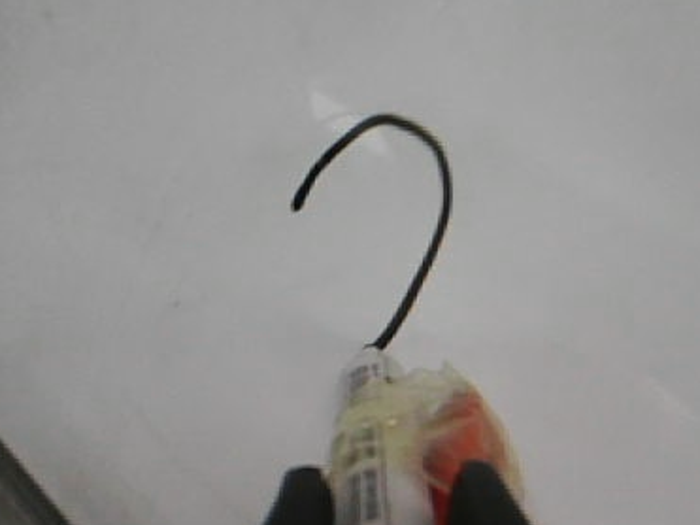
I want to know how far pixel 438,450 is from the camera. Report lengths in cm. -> 14.5 cm.
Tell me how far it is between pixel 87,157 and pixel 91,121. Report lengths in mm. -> Looks like 10 mm.
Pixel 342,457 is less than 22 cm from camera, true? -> yes
